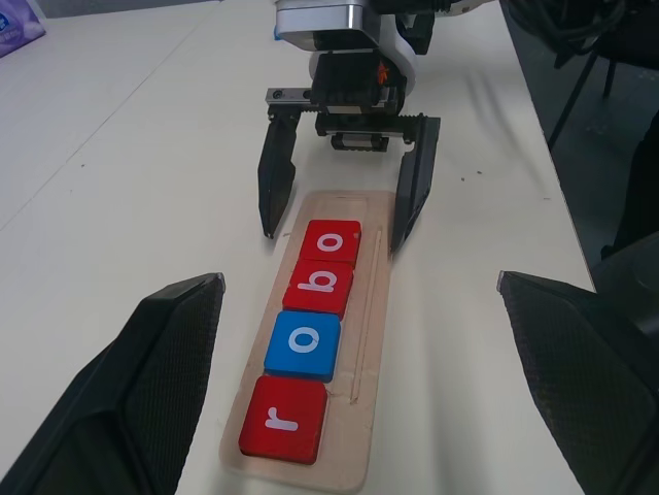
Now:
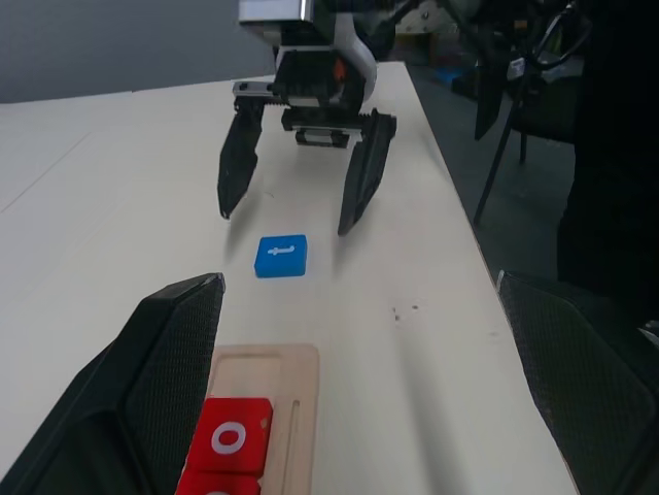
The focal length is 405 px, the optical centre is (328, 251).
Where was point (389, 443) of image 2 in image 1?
[446, 283]
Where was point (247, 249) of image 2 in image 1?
hidden
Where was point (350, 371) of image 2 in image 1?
[416, 233]
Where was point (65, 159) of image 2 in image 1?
[160, 64]
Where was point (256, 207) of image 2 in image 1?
hidden
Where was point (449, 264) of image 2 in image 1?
[512, 158]
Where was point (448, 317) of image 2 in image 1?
[506, 198]
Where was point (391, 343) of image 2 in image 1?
[453, 216]
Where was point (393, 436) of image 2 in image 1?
[450, 279]
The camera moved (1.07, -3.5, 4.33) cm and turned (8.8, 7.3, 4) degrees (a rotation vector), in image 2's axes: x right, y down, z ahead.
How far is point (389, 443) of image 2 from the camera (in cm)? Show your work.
In image 1: (446, 283)
Lens distortion: small
Without the rotation = (446, 283) rotated by (-8.8, -7.3, -4) degrees = (398, 338)
Parallax in y = 338 - 443 = -105 px
Pixels from centre = 338 - 251 = 87 px
Depth = (focal length · move down - pixels from centre · move ahead) / parallax = (405 · (-3.5) - 87 · 4.33) / (-105) = (-1417.5 - 376.71) / (-105) = -1794.21 / (-105) = 17.1 cm
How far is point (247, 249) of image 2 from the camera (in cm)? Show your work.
In image 1: hidden, so can't triangulate
Depth by eye ≈ 27.4 cm
